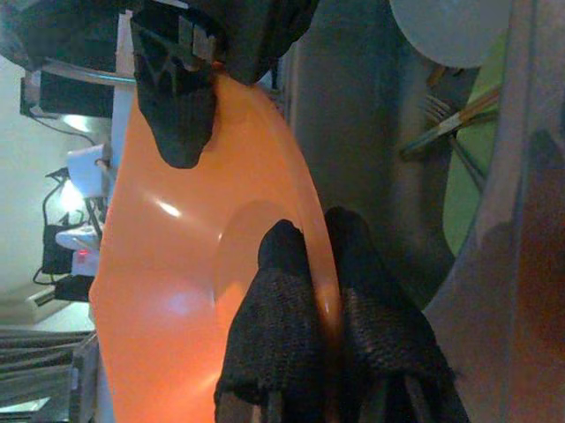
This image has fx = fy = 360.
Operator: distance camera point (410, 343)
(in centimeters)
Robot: 5.9
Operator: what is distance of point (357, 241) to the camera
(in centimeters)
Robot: 7.8
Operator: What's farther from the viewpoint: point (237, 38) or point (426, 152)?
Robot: point (426, 152)
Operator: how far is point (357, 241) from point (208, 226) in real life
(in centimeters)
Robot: 14.6
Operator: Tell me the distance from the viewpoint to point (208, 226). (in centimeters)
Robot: 21.0
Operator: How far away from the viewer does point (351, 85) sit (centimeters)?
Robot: 50.3
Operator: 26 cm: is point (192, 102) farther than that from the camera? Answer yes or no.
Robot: No
